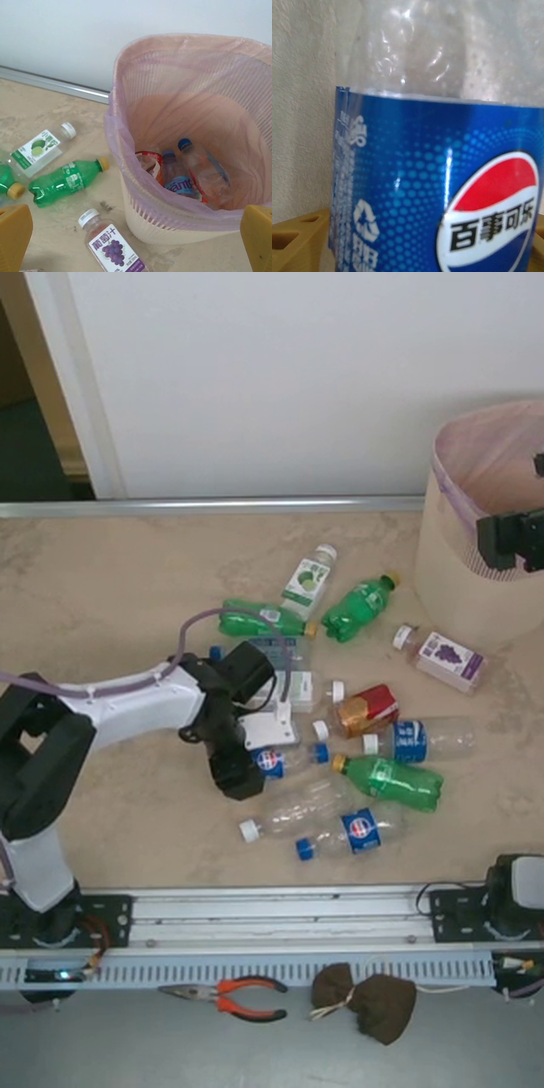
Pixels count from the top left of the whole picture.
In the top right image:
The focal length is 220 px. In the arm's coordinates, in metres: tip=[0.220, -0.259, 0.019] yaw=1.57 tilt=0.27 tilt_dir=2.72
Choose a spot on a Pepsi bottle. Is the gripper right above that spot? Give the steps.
Pepsi bottle: at (448, 170)
Going straight down, the gripper lands at: (412, 209)
Offset right in the image ≈ 0.002 m
Offset up in the image ≈ 0.036 m
Image right, in the arm's axes = (cos(yaw), sin(yaw)) = (cos(1.57), sin(1.57)) = (0.001, 1.000)
Image up, in the arm's axes = (-sin(yaw), cos(yaw)) = (-1.000, 0.001)
Move = offset right × image right + offset up × image up = 0.002 × (0.001, 1.000) + 0.036 × (-1.000, 0.001) = (-0.036, 0.002) m
Goal = tip + move = (0.220, -0.259) + (-0.036, 0.002) = (0.184, -0.257) m
Length of the move = √((-0.036)² + 0.002²) = 0.036 m
Lined up (within 0.02 m)? 0.036 ≥ 0.02, so no
